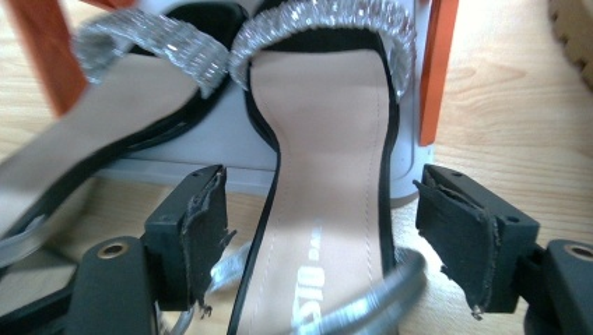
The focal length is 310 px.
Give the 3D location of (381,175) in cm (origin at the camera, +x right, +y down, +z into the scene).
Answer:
(3.5, 0.3, 12.5)

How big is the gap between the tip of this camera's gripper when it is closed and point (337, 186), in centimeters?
1.3

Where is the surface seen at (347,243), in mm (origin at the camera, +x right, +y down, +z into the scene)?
(18, 26, 104)

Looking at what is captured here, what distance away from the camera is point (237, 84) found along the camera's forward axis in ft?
0.649

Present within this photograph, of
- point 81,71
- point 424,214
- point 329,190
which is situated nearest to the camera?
point 424,214

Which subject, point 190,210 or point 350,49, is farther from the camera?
point 350,49

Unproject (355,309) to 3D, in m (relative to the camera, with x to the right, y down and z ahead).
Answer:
(0.018, 0.043, 0.091)

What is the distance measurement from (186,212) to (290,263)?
0.045 meters

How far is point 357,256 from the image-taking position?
10.0cm

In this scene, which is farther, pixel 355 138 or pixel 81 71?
pixel 81 71

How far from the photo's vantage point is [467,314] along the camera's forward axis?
12.8 centimetres

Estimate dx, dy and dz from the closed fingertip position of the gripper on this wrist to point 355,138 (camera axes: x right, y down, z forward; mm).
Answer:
(19, -19, 28)

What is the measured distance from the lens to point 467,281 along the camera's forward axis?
0.074m

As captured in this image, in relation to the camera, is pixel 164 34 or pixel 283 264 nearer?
pixel 283 264

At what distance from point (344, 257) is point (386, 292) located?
1.6 cm

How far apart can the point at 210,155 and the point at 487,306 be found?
149 millimetres

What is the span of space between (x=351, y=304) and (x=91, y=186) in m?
0.183

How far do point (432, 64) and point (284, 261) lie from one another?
105 mm

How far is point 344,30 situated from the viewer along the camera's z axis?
174mm

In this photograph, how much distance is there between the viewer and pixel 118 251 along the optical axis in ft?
0.209

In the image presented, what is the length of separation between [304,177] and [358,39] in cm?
9.4

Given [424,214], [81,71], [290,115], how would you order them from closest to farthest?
[424,214], [290,115], [81,71]

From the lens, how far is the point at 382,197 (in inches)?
4.62

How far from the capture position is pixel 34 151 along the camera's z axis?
165mm

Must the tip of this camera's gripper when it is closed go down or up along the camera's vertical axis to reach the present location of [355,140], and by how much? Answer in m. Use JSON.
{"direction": "up", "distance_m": 0.019}

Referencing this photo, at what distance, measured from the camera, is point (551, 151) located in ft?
0.493

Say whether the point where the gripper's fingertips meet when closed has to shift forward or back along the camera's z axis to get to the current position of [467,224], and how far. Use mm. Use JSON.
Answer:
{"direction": "back", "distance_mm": 39}
